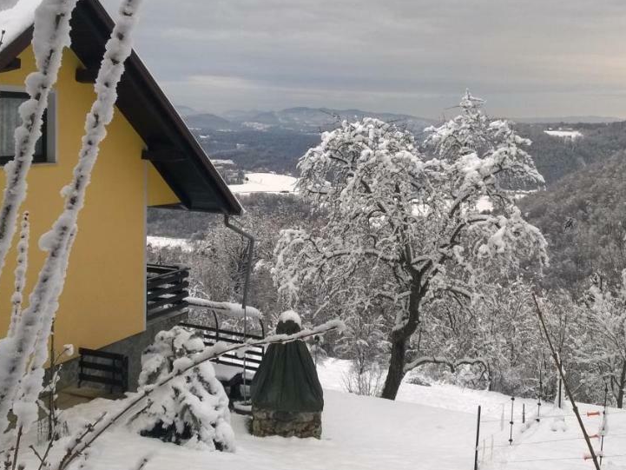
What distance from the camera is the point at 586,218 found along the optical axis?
32.0 metres

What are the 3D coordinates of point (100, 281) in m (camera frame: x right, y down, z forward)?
(-2.93, 0.63, 9.14)

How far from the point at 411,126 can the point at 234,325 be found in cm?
1691

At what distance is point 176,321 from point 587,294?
16.1 meters

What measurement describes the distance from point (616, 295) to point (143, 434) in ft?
64.9

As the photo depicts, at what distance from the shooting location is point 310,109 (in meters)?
16.1

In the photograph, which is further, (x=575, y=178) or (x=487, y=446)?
(x=575, y=178)

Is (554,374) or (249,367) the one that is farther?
(554,374)

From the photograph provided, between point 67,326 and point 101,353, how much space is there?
56 cm

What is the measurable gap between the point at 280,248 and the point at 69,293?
6890 millimetres

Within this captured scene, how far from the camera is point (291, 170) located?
15.4 metres

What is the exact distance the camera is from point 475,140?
14.7 m

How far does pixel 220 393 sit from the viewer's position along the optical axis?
26.9ft

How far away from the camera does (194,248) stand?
35.4 meters

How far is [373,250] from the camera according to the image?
1405 centimetres

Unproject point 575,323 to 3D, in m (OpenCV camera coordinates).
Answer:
(9.54, 3.21, 24.17)

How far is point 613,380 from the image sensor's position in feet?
70.9

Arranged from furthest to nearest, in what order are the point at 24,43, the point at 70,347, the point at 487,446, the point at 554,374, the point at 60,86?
the point at 554,374 → the point at 487,446 → the point at 60,86 → the point at 24,43 → the point at 70,347

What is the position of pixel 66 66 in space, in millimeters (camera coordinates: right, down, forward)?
(-3080, -2105, 8192)

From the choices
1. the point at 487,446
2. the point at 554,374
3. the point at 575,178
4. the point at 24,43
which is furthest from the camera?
the point at 575,178

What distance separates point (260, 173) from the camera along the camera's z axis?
31.3 metres

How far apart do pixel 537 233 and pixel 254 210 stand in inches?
994

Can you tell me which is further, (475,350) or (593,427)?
(475,350)
